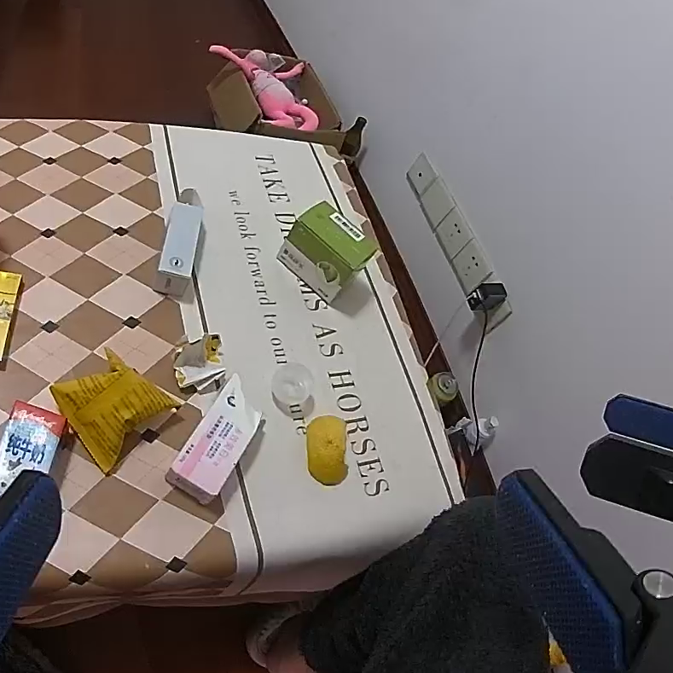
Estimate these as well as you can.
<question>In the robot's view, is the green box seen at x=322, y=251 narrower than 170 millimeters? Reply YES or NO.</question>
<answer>YES.</answer>
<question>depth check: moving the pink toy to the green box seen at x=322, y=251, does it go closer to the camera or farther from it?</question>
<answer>Closer.</answer>
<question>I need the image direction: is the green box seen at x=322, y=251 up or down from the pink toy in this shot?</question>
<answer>Down.</answer>
